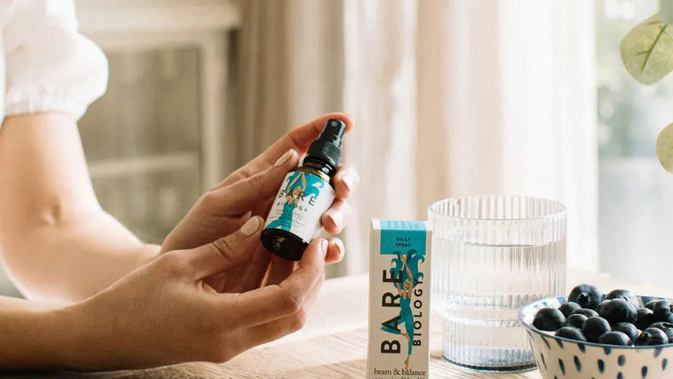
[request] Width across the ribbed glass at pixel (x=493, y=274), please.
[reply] Probably around 3.4 in.
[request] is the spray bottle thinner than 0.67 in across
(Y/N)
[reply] N
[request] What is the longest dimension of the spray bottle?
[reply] Around 3.6 in long.
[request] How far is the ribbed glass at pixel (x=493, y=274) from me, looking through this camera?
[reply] Depth: 34.9 in.
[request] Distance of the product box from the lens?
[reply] Its depth is about 33.1 in.
